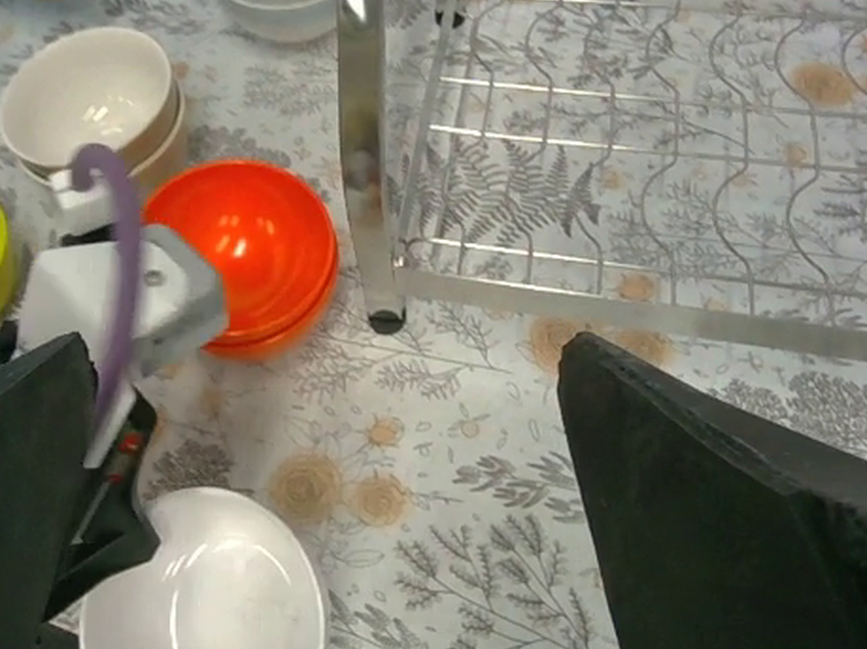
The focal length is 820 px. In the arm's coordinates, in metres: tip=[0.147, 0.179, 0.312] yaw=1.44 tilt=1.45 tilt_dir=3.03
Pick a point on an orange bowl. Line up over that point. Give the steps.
Orange bowl: pixel (240, 206)
Spot straight below the gripper: (421, 620)
Offset right in the picture ≈ -0.087 m
Offset up in the picture ≈ 0.217 m
Picture right, in the arm's axes = (cos(yaw), sin(yaw)) = (cos(1.44), sin(1.44)) = (0.130, 0.991)
Picture up, in the arm's axes = (-sin(yaw), cos(yaw)) = (-0.991, 0.130)
Move = offset right · picture right + offset up · picture up = -0.087 · (0.130, 0.991) + 0.217 · (-0.991, 0.130) = (-0.226, -0.058) m
New position = tip + move = (0.147, 0.179) + (-0.226, -0.058) = (-0.079, 0.121) m
Length of the move = √((-0.226)² + (-0.058)²) = 0.233 m
Lined up to begin with (within 0.02 m)? 0.233 ≥ 0.02, so no
